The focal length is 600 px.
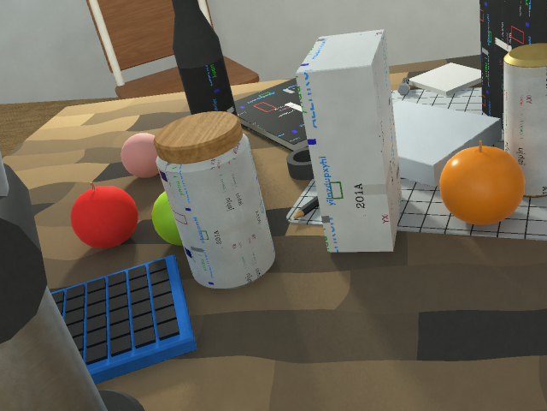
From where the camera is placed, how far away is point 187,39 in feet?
2.416

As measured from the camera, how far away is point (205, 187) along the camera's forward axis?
47.5 centimetres

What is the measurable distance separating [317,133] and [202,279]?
165mm

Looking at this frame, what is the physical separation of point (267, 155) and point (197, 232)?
281 mm

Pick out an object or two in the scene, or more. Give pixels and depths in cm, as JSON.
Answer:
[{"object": "ball", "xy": [140, 156], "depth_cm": 73.6}, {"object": "jar", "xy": [215, 199], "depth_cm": 48.1}, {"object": "can", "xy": [537, 114], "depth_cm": 51.2}, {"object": "box", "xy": [352, 139], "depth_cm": 48.2}]

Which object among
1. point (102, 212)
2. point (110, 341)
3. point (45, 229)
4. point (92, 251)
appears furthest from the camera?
point (45, 229)

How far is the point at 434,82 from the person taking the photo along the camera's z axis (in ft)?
2.760

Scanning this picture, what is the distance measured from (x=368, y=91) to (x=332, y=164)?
7.2cm

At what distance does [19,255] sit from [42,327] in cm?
5.7

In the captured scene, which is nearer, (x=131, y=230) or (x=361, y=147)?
(x=361, y=147)

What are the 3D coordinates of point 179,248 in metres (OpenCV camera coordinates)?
(-0.095, 0.044, 0.609)

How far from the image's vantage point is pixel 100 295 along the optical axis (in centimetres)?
53.4

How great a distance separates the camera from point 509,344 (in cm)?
41.3

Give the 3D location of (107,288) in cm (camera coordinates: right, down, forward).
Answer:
(-15.0, 7.5, 54.7)

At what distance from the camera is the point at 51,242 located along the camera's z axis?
673 millimetres

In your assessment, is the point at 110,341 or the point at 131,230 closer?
the point at 110,341

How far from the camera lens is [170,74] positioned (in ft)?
7.331

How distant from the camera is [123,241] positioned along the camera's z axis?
2.056 ft
